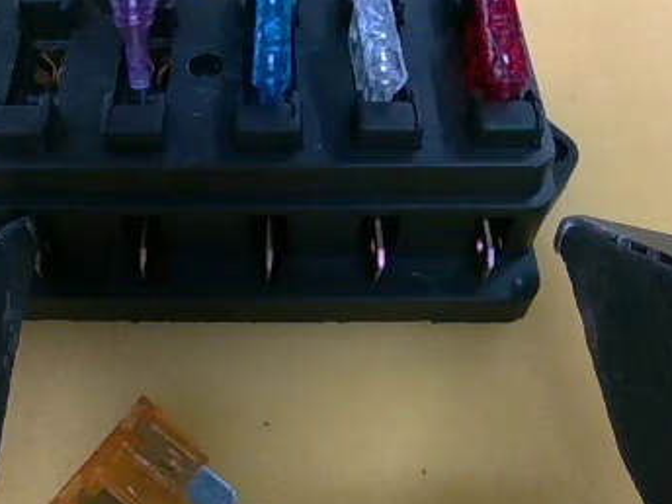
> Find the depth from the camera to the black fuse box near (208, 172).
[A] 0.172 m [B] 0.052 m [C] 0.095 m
[C] 0.095 m
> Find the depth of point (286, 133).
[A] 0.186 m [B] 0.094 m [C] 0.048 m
[B] 0.094 m
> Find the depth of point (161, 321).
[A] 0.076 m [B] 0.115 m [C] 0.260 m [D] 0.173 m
[B] 0.115 m
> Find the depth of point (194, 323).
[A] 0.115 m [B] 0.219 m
[A] 0.115 m
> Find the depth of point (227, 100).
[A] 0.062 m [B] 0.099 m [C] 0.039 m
[B] 0.099 m
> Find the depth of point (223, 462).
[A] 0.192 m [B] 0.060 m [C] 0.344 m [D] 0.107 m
[D] 0.107 m
